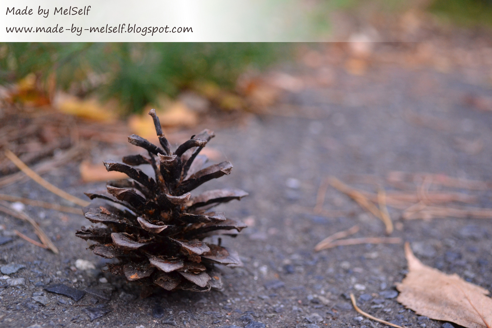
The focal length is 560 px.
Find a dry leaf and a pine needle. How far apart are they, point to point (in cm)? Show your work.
Dry leaf: pixel (86, 107), depth ≈ 25.9 cm
Pine needle: pixel (42, 180), depth ≈ 20.3 cm
Difference across the image ≈ 3.2 cm
Depth difference = 25.9 - 20.3 = 5.6 cm
Straight-line distance = √(difference across the image² + depth difference²) = √(3.2² + 5.6²) = 6.4 cm
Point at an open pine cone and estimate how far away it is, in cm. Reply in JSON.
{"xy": [163, 216], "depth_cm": 15.2}
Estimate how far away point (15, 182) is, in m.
0.197
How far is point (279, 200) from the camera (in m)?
0.223
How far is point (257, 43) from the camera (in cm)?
29.0
